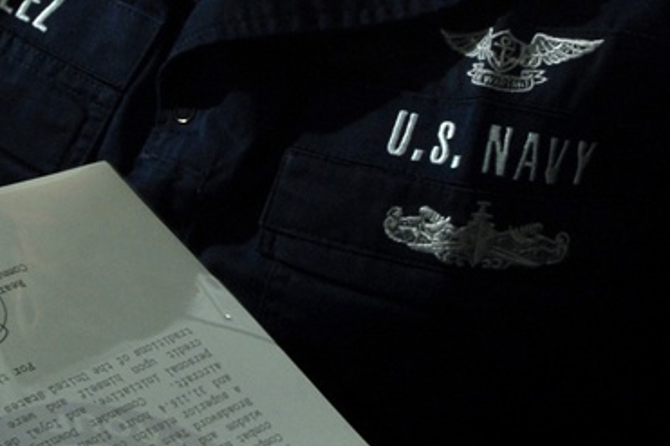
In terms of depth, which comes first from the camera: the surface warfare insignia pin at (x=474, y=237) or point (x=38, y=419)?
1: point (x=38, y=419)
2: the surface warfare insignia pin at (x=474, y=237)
1: point (x=38, y=419)
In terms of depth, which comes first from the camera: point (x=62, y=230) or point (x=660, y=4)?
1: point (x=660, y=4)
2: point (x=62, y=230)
2: point (x=62, y=230)
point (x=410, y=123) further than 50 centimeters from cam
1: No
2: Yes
2: Yes
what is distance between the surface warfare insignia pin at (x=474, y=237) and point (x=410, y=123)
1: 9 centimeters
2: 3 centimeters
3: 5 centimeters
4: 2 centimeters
3: 5 centimeters
